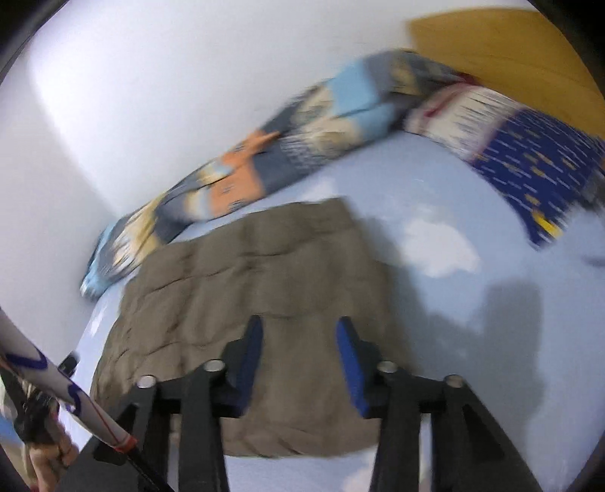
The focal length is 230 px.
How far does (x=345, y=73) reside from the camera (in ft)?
1.63

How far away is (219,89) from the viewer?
30.94 inches

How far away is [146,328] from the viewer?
0.26 metres

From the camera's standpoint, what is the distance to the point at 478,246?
0.25 m

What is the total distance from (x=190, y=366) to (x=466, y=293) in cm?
31.7

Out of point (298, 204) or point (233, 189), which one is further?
point (233, 189)

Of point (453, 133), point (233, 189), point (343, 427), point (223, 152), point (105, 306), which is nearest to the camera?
point (343, 427)

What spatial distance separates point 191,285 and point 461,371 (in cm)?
32.8

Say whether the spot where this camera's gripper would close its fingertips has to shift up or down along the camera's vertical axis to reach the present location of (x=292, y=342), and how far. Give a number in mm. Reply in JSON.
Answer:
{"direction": "down", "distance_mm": 35}

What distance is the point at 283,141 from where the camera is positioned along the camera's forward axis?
0.62 meters

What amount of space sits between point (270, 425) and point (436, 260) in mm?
272

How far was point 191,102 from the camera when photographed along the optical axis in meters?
0.81

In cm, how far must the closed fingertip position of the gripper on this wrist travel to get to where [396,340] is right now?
8.5

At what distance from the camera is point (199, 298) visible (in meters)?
0.26

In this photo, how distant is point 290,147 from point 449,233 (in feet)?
1.52

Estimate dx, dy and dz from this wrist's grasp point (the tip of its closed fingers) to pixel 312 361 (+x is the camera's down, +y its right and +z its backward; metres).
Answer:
(0.046, 0.010, -0.050)

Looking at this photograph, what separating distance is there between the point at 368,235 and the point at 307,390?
0.865 feet

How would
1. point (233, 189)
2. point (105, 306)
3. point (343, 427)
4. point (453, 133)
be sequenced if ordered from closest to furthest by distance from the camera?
point (343, 427)
point (453, 133)
point (233, 189)
point (105, 306)

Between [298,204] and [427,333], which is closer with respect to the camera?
[427,333]

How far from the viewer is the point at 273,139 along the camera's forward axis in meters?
0.66

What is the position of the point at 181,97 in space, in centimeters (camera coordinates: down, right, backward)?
(-75.9, -54.3, -77.8)

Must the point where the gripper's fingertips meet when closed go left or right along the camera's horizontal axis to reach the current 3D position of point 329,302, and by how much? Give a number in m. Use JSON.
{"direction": "right", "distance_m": 0.028}

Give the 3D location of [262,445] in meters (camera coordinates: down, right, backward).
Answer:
(0.162, -0.032, -0.157)

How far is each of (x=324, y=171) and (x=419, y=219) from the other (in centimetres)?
33.2

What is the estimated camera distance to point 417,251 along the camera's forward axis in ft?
0.97

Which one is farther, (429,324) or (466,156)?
(466,156)

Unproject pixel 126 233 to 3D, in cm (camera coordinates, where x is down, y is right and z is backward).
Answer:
(-12.1, -74.6, -79.8)
